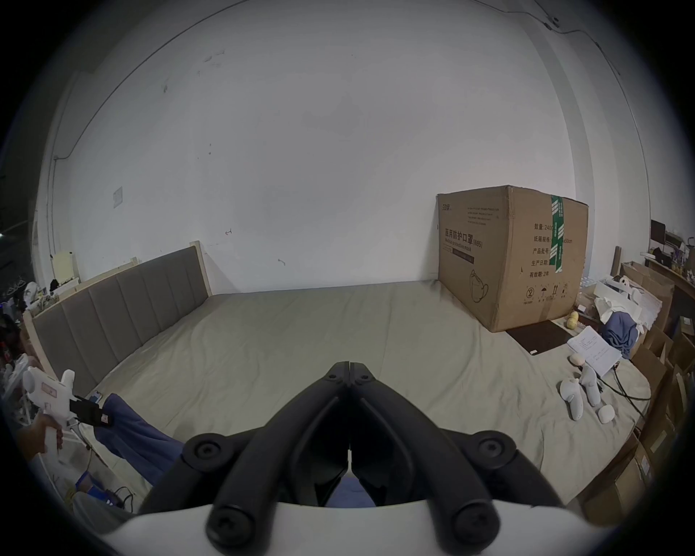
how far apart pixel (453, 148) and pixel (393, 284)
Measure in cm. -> 88.0 centimeters.
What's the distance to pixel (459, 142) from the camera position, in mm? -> 915 millimeters.
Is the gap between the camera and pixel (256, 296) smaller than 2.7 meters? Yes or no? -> Yes.
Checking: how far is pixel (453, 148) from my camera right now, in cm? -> 93.3 centimeters.
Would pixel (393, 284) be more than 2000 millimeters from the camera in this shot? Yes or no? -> No.
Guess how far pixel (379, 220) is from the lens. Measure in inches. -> 43.2 inches.
